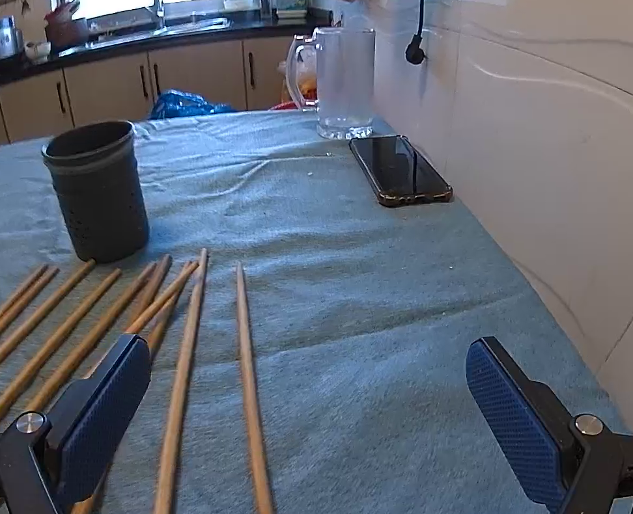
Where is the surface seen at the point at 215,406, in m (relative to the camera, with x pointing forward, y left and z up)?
(0.206, 0.055, -0.084)

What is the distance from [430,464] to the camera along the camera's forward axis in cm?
17.7

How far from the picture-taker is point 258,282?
0.292 meters

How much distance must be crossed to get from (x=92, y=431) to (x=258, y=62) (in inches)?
59.56

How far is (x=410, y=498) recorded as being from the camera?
163 millimetres

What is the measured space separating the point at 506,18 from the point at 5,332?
2.088 feet

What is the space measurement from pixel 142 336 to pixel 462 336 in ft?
0.682

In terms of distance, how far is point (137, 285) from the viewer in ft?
0.914

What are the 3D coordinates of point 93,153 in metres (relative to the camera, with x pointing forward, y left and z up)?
(0.248, 0.160, 0.072)

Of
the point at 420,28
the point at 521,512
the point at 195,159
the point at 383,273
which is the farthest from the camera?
the point at 420,28

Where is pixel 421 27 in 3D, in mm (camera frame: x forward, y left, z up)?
(623, -195, 413)

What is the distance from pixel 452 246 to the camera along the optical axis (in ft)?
1.081

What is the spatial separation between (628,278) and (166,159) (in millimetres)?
547

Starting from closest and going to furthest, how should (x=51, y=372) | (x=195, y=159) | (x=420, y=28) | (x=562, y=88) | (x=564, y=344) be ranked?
1. (x=51, y=372)
2. (x=564, y=344)
3. (x=562, y=88)
4. (x=195, y=159)
5. (x=420, y=28)

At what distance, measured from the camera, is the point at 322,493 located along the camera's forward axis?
0.548ft

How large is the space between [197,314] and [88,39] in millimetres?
1981

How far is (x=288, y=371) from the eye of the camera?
8.98 inches

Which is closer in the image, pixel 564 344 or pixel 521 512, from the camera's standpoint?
pixel 521 512

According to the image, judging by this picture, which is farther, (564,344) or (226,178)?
(226,178)

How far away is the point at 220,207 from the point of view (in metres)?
0.379

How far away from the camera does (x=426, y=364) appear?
0.755 ft

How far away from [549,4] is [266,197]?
1.290ft
